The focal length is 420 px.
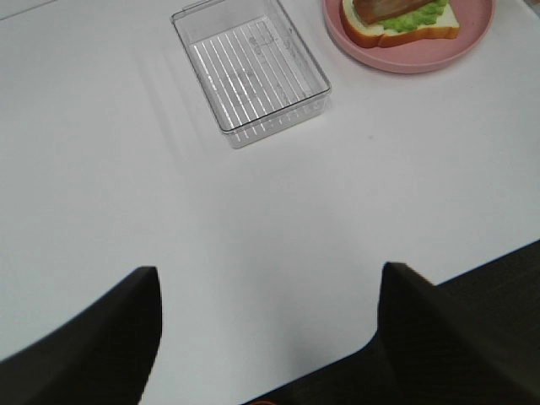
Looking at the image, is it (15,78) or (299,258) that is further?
(15,78)

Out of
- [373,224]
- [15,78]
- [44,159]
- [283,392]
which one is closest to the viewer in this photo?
[283,392]

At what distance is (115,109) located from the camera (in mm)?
528

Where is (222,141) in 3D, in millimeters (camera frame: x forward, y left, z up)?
(498, 56, 51)

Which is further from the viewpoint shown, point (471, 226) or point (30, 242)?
point (30, 242)

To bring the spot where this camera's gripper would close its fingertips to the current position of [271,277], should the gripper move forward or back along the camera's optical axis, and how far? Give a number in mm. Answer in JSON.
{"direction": "forward", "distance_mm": 309}

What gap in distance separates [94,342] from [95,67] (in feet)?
1.800

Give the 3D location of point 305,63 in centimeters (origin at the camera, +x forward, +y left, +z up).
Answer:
(50.6, -4.5, 14.6)

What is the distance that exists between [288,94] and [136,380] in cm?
44.8

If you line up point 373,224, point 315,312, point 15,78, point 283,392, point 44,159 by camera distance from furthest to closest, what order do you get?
point 15,78, point 44,159, point 373,224, point 315,312, point 283,392

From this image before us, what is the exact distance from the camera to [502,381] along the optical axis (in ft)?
0.211

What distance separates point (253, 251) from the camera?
442 mm

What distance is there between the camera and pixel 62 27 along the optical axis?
58.7 centimetres

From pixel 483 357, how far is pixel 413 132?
44.1 centimetres

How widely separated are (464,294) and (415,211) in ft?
0.307

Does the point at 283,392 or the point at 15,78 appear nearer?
the point at 283,392

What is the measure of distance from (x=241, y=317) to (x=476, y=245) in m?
0.248

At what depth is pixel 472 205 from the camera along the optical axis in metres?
0.444

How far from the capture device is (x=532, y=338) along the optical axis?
39.4cm

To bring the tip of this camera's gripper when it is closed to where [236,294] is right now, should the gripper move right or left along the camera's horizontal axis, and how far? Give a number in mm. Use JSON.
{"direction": "left", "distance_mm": 33}

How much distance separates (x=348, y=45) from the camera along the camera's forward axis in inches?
20.11

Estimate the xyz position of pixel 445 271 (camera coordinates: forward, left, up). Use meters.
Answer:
(0.420, -0.177, -0.087)

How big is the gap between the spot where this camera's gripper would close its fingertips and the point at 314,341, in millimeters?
309

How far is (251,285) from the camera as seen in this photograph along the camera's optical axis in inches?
16.87

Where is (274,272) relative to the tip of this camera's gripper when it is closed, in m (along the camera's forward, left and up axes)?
(0.312, -0.006, -0.060)

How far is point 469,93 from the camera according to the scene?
1.632ft

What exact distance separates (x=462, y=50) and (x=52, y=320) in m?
0.545
